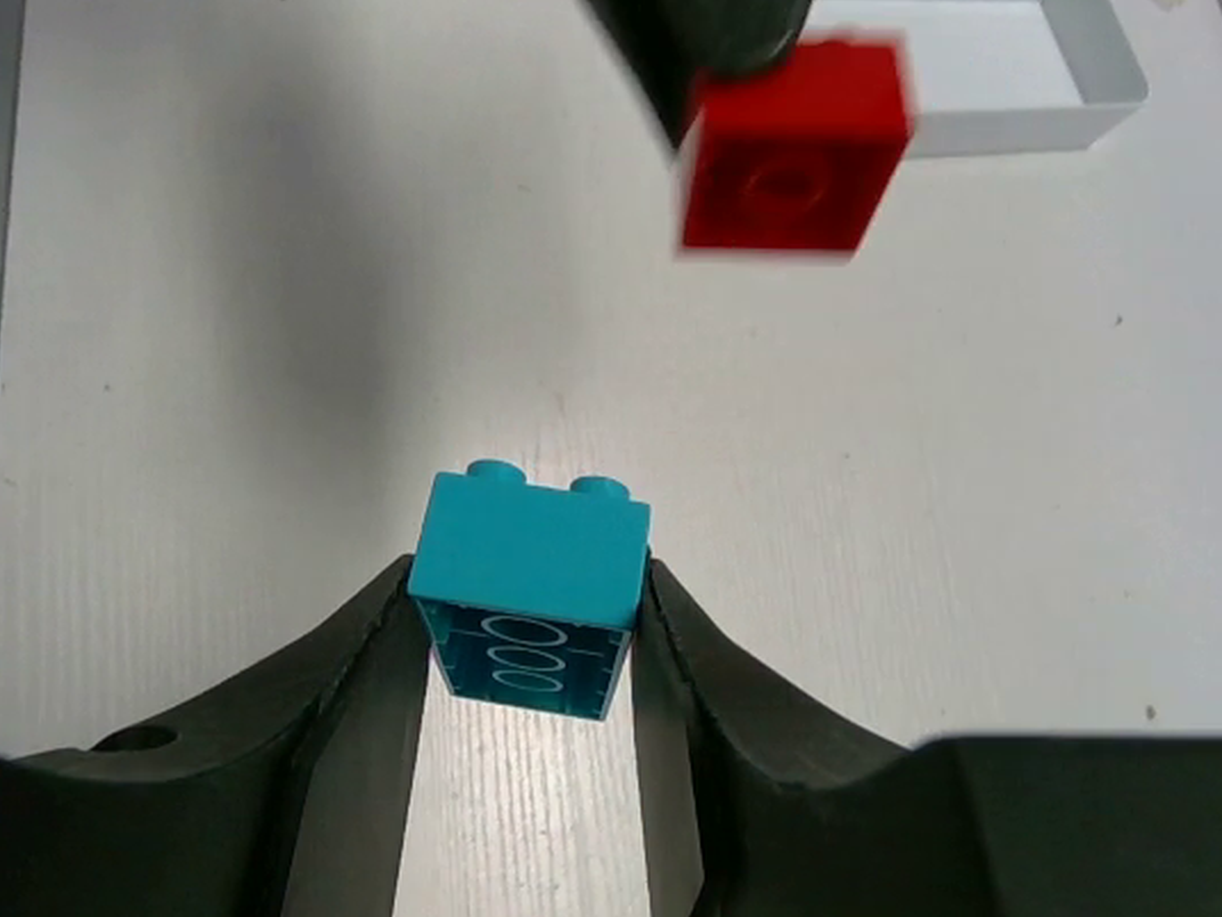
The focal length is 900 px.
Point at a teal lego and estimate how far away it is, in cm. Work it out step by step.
Position in the image: (525, 571)
Endpoints: (414, 565), (636, 605)
Size in pixels = sqrt((636 - 414)**2 + (605 - 565)**2) = 226 px
Actual size ~ 3.1 cm
Distance = focal length * actual size / size in pixels = 900 * 3.1 / 226 = 12.3 cm
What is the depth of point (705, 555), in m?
0.372
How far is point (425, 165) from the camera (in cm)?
39.0
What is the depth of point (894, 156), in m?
0.134
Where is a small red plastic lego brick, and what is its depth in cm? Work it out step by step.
Position in the image: (799, 147)
Endpoints: (688, 140), (906, 147)
Size in pixels = sqrt((906 - 688)**2 + (147 - 140)**2) = 218 px
Actual size ~ 3.2 cm
Distance = focal length * actual size / size in pixels = 900 * 3.2 / 218 = 13.2 cm
